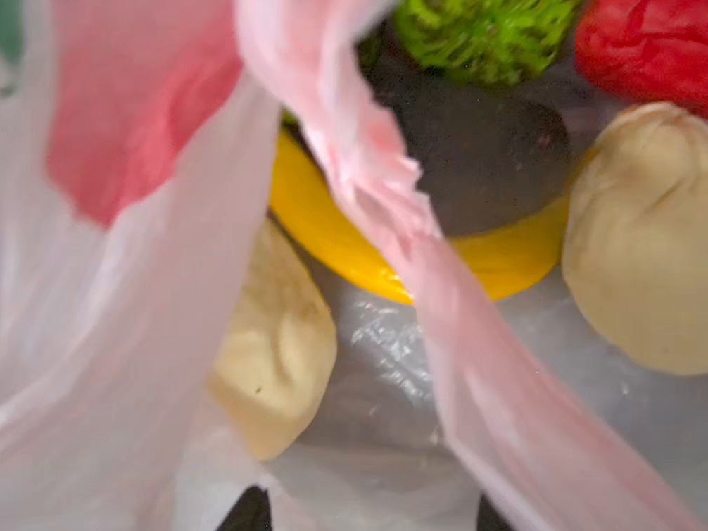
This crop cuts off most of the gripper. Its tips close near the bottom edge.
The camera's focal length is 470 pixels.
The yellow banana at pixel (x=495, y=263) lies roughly 10.1 cm from the fingertips.
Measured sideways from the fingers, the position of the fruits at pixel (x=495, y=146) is 3.8 cm to the right.
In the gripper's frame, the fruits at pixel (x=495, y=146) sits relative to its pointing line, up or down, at 4.1 cm up.
